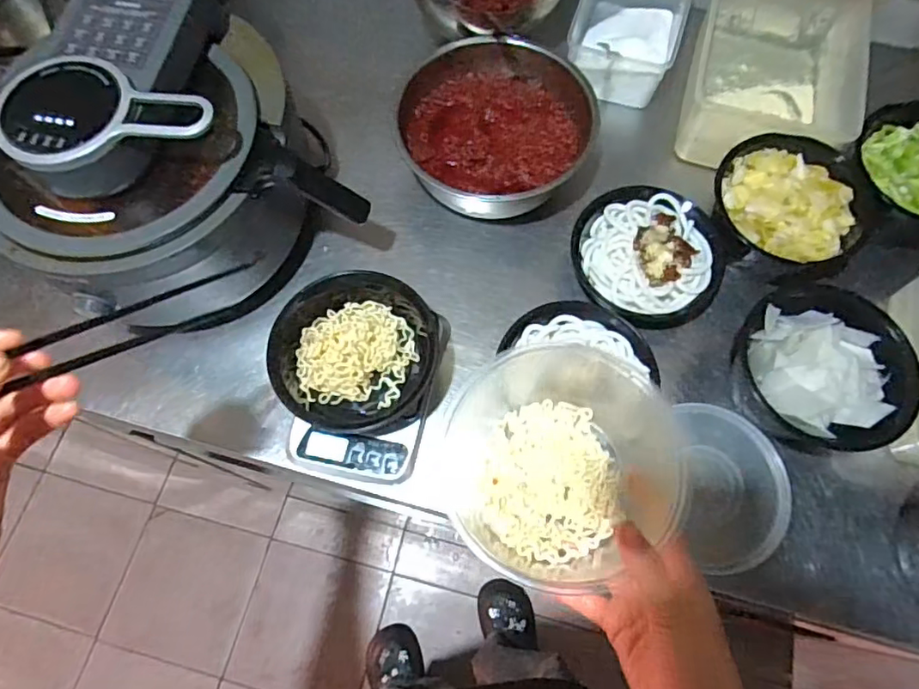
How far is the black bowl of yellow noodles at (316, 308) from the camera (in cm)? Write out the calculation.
Endpoints: (266, 343), (447, 343)
Physical size ≈ 19.5 cm
Apparent size = 447 - 266 = 181 px
Focal length ≈ 570 px
Depth = focal length · physical size / apparent size = 570 · 19.5 / 181 = 61.4 cm
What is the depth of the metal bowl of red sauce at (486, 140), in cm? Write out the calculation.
Endpoints: (397, 128), (598, 128)
Physical size ≈ 25.3 cm
Apparent size = 598 - 397 = 201 px
Depth = focal length · physical size / apparent size = 570 · 25.3 / 201 = 71.7 cm
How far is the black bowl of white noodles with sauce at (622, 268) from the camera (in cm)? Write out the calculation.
Endpoints: (570, 255), (724, 255)
Physical size ≈ 18.0 cm
Apparent size = 724 - 570 = 154 px
Depth = focal length · physical size / apparent size = 570 · 18.0 / 154 = 66.6 cm
